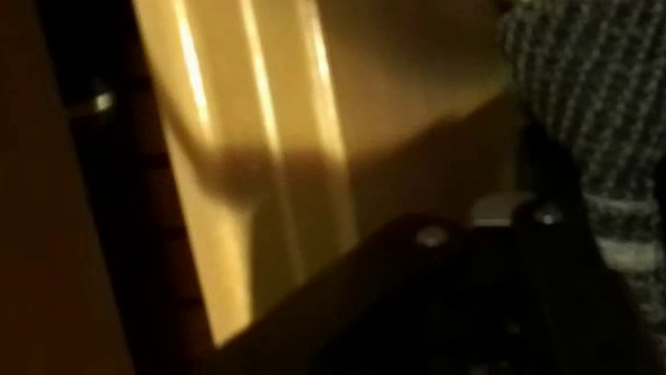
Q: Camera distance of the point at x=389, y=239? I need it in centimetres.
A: 12.0
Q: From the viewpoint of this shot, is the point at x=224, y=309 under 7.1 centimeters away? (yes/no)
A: no
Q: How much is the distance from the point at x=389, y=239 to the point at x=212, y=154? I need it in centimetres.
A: 4.0
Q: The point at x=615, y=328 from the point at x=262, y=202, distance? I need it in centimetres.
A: 7.3
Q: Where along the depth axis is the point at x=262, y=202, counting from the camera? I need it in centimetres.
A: 14.8
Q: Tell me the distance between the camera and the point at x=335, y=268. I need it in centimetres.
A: 11.6
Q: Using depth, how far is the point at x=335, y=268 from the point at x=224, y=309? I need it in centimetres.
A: 4.5
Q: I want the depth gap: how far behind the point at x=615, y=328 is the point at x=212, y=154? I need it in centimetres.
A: 5.3
